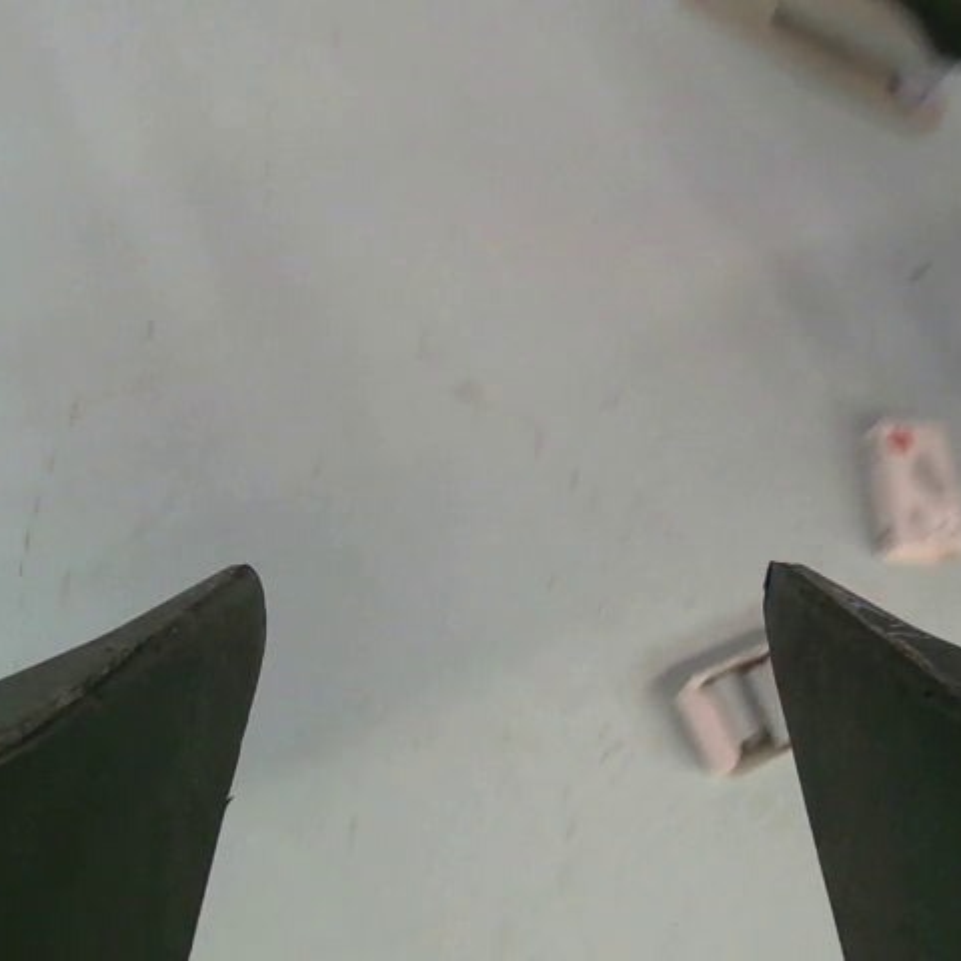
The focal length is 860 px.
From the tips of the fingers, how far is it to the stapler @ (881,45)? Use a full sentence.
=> The stapler @ (881,45) lies roughly 41.5 cm from the fingertips.
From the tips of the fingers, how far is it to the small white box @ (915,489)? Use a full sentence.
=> The small white box @ (915,489) lies roughly 25.6 cm from the fingertips.
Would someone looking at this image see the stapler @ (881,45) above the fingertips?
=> Yes.
